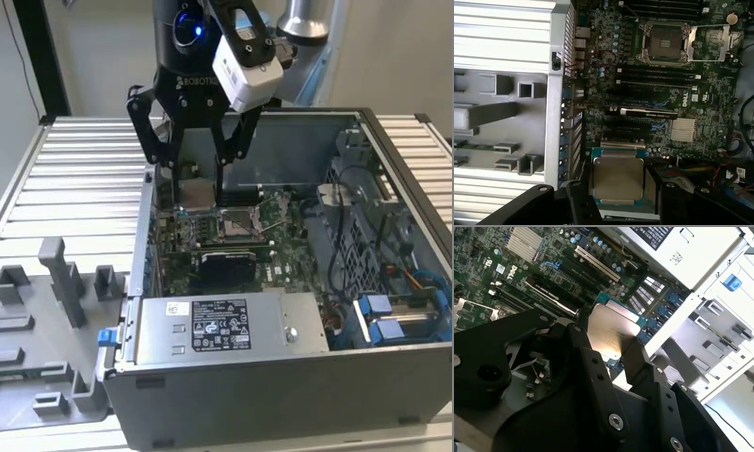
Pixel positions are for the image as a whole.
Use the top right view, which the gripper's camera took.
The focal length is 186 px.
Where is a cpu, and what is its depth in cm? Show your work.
Position in the image: (618, 177)
Edges: (617, 147), (617, 204)
Span in pixels = 204 − 147 = 57 px
Real span ≈ 4.9 cm
Distance = focal length × real span ÷ span in pixels = 186 × 4.9 ÷ 57 = 16.0 cm
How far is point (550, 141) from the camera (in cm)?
21.5
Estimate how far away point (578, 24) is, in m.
0.330
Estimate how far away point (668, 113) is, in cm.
28.8
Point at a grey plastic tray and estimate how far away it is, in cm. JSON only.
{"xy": [501, 117], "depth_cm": 33.3}
